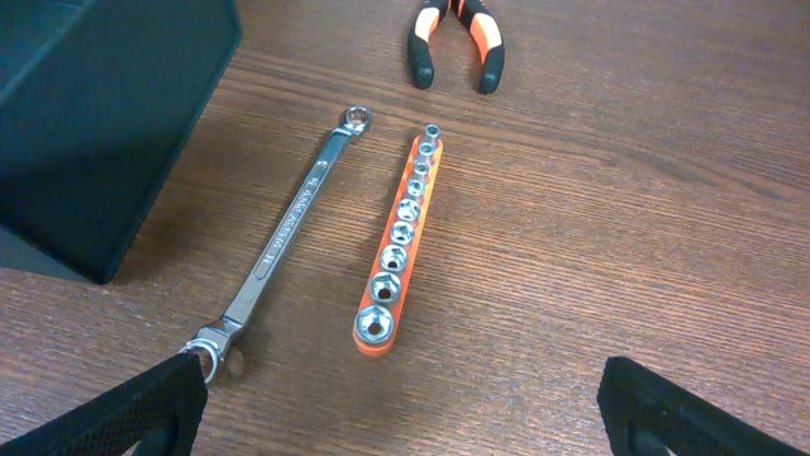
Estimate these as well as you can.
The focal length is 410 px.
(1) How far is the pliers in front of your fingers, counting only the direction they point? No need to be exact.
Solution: That'd be 24 cm.
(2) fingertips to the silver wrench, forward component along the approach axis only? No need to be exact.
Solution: Approx. 6 cm.
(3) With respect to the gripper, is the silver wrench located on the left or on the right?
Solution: Going by the photo, left.
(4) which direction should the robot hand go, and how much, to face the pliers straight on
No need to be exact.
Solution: Translate 5 cm right and 8 cm up.
